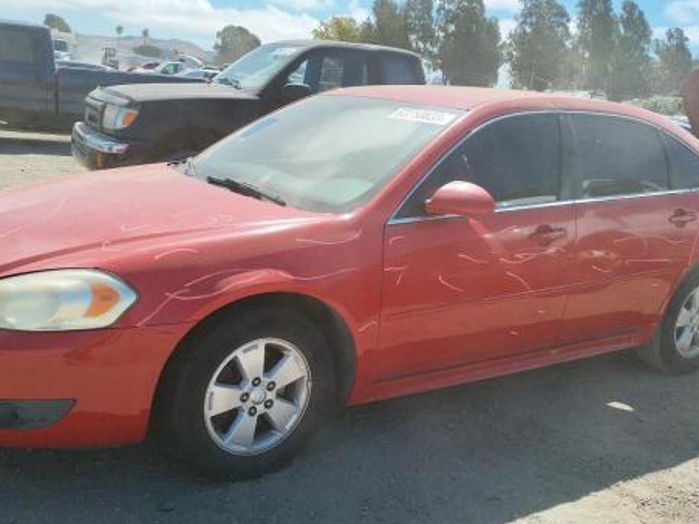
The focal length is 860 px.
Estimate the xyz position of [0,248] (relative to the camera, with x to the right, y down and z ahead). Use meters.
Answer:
(-1.27, -0.05, 3.09)

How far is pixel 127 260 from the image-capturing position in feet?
9.71

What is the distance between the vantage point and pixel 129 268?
116 inches

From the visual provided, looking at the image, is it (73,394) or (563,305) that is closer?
(73,394)

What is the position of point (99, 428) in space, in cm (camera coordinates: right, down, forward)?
(-87, 58, 297)

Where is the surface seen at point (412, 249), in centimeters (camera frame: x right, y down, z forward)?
(26, -5, 353)

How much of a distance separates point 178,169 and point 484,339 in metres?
1.75

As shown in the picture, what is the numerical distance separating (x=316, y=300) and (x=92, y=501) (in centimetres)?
111

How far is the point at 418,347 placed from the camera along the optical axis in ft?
12.0

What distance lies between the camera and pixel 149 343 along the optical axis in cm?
292

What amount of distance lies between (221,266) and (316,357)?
57cm

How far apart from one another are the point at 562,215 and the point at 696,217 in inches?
44.4

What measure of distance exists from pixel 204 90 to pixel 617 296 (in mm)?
4911

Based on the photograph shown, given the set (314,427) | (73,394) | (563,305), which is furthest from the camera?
(563,305)

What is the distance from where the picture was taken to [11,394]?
9.23 ft

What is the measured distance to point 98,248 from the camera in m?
3.03

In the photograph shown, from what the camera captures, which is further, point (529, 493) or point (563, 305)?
point (563, 305)

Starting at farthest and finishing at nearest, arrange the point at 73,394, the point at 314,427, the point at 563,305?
the point at 563,305 → the point at 314,427 → the point at 73,394

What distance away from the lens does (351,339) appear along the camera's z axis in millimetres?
3432

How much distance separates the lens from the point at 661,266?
4.61 metres

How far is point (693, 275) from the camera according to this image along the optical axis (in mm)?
4872

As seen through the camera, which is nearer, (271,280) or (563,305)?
(271,280)

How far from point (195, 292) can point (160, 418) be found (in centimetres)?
50
